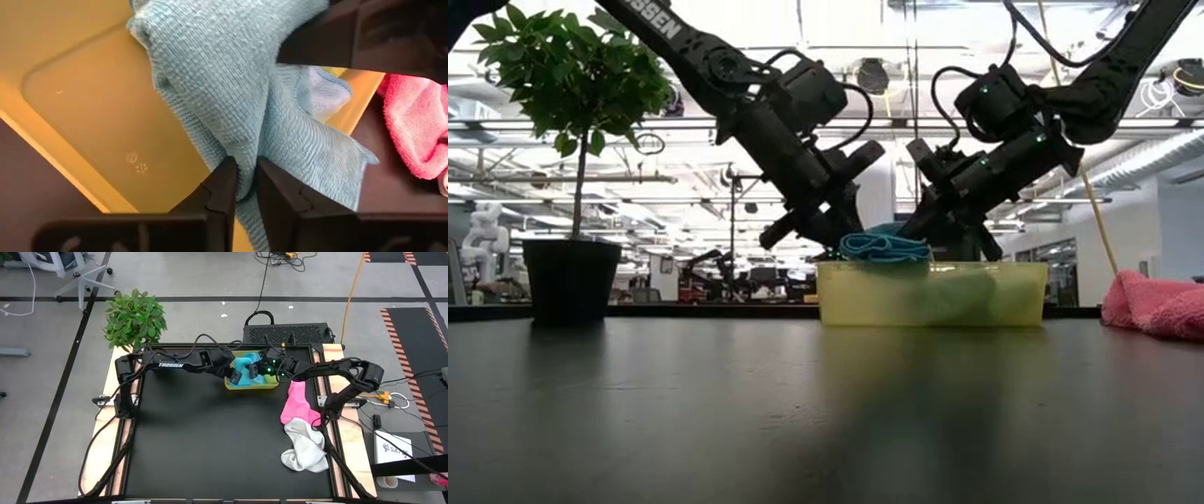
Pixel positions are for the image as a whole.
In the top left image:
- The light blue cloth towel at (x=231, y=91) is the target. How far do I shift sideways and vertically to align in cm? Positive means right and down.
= [-0.8, -3.7]
